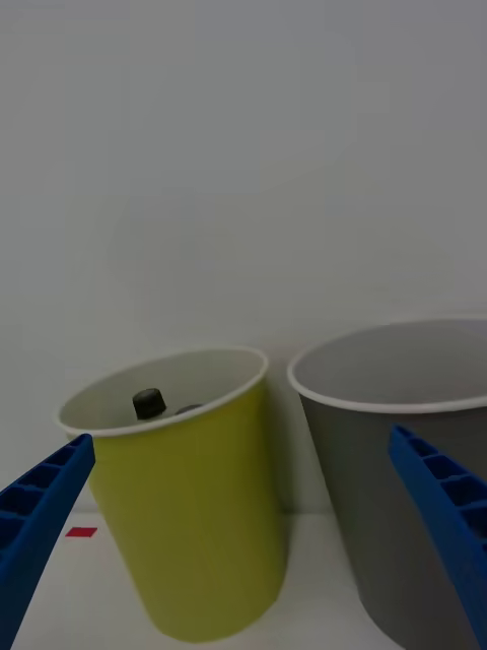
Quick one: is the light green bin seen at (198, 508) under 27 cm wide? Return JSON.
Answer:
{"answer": true}
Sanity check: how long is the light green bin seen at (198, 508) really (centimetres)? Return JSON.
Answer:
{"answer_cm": 27.9}
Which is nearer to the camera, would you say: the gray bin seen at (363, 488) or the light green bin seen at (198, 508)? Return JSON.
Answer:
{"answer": "gray bin"}
